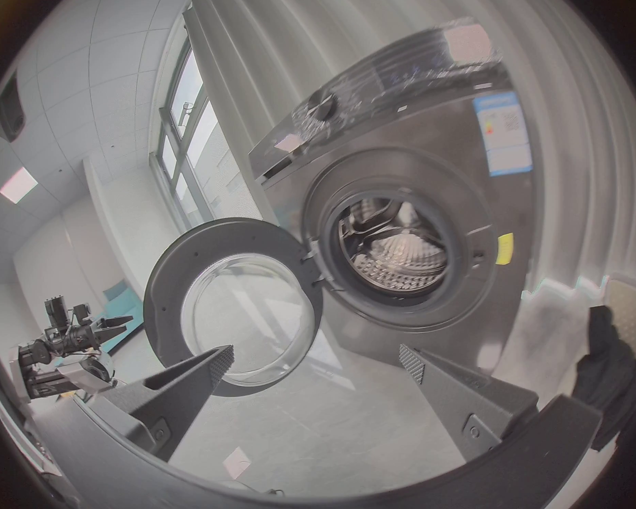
Q1. Kindly provide the distance between the spot at (373,296) and the spot at (394,257). [centimeters] Roughly is fine. Just the number.
A1. 23

Q2. Kindly provide the distance between the spot at (301,140) and the spot at (313,256). [centimeters] Roughly is fine. Just the number.
A2. 29

Q3. Kindly provide the distance between the spot at (184,239) and the spot at (243,158). [centimeters] Roughly is fine. Just the number.
A3. 96

Q4. So how far away from us is the spot at (373,296) in this picture? [centimeters] Roughly is fine. Just the number.
A4. 49

Q5. Estimate the camera's range to the spot at (313,256). [centimeters] Roughly is fine. Just the number.
A5. 50

Q6. Distance of the spot at (243,158) from the lens? [centimeters] Roughly is fine. Just the number.
A6. 102

